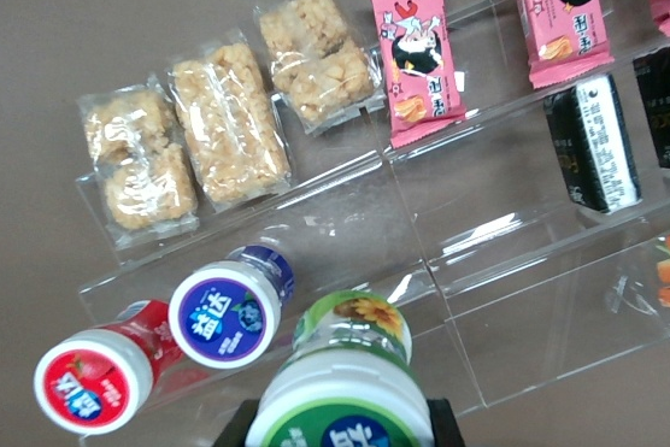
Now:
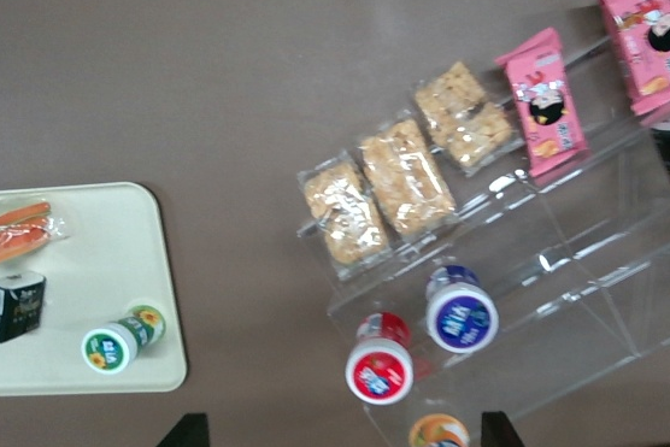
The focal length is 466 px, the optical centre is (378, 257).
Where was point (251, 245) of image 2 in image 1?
[21, 190]
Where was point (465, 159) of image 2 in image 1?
[306, 108]
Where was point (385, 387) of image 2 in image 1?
[94, 407]
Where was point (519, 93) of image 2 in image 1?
[383, 26]
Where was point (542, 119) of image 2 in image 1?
[410, 67]
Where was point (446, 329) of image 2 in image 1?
[196, 328]
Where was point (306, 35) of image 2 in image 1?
out of view
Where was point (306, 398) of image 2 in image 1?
hidden
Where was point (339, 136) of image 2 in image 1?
[158, 61]
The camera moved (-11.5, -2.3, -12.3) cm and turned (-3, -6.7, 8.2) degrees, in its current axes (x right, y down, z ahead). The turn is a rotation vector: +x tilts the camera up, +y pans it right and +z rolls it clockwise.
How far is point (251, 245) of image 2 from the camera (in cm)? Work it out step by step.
Match in image 1: (21, 190)
Lens distortion: small
With the camera's turn undone = (21, 190) rotated by (3, 6.7, -8.2) degrees = (92, 216)
Shift in x = 92 − 251 = -159 px
Pixels from centre = 92 − 378 = -286 px
Depth = (focal length × move right − pixels from centre × move ahead) / shift = (466 × (-11.5) − (-286) × (-12.3)) / (-159) = (-5359 − 3517.8) / (-159) = -8876.8 / (-159) = 55.8 cm
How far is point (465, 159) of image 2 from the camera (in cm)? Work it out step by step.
Match in image 1: (306, 108)
Lens distortion: small
With the camera's turn undone = (306, 108) rotated by (3, 6.7, -8.2) degrees = (338, 91)
Shift in x = 338 − 465 = -127 px
Pixels from centre = 338 − 378 = -40 px
Depth = (focal length × move right − pixels from centre × move ahead) / shift = (466 × (-11.5) − (-40) × (-12.3)) / (-127) = (-5359 − 492) / (-127) = -5851 / (-127) = 46.1 cm
